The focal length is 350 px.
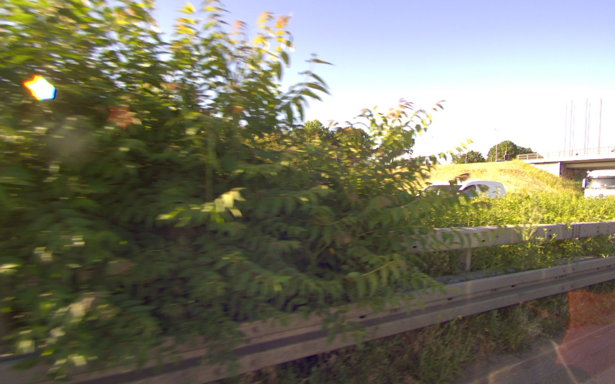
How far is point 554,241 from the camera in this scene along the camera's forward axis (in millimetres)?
5281

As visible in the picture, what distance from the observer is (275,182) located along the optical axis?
217 cm

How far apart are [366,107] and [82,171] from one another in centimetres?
193

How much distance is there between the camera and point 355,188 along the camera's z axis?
253 cm

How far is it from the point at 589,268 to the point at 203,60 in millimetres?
5135

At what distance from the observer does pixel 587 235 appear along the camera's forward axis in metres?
5.19

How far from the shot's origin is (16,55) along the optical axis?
1666 millimetres

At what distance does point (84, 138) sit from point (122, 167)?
0.66 ft

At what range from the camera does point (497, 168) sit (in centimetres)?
6132

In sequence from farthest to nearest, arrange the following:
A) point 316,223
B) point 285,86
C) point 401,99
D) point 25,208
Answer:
point 401,99
point 316,223
point 285,86
point 25,208

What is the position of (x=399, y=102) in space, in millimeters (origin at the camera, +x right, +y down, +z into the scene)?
(678, -632, 2583)

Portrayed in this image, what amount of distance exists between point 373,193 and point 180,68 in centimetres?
150

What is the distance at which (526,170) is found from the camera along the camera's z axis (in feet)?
192

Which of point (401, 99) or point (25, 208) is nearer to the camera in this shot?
point (25, 208)

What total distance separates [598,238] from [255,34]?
5.81m

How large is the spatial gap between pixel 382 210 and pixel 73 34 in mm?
1764

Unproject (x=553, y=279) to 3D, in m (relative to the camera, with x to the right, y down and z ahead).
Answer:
(2.76, 0.95, 3.96)

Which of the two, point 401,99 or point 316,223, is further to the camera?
point 401,99

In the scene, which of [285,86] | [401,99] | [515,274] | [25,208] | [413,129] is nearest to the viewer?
[25,208]

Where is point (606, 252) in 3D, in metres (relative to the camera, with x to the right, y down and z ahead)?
(3.96, 0.76, 4.70)

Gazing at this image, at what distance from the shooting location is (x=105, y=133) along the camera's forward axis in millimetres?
1664

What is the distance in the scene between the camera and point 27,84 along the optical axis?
1696 mm
